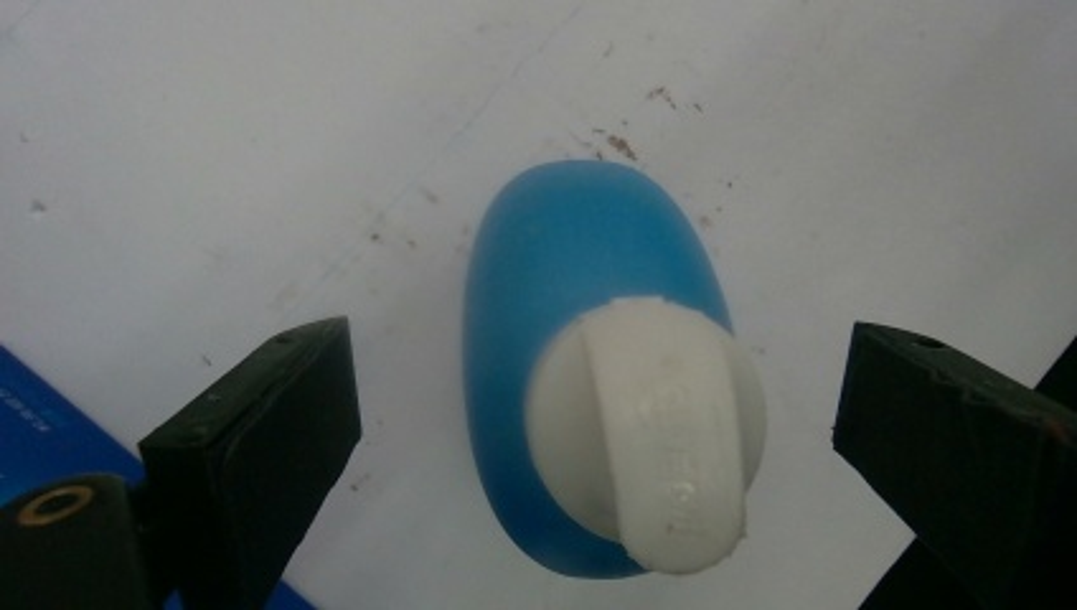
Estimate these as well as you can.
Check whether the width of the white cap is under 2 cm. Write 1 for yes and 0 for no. 0
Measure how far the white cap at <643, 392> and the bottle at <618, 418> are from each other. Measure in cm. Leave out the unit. 0.4
